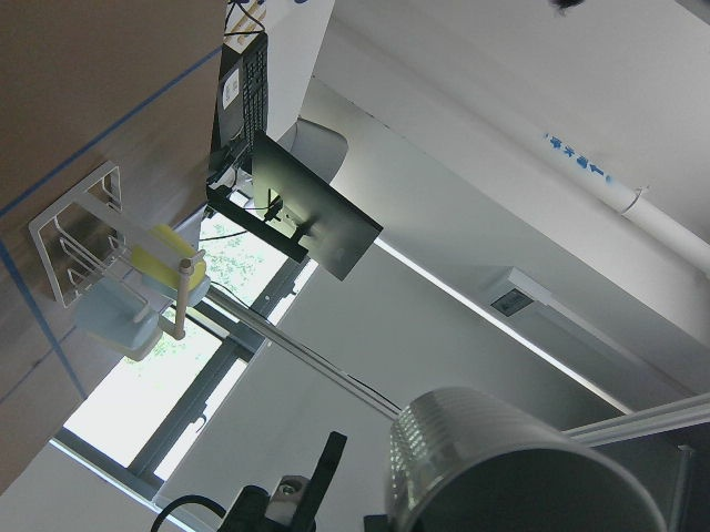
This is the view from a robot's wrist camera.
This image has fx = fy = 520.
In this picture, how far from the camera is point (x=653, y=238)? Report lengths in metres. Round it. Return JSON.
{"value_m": 2.5}
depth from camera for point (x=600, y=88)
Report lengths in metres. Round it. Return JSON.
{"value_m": 2.5}
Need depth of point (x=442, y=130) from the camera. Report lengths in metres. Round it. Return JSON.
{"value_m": 2.4}
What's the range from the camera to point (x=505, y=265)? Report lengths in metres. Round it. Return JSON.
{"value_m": 2.6}
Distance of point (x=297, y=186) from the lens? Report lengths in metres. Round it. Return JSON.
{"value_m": 1.1}
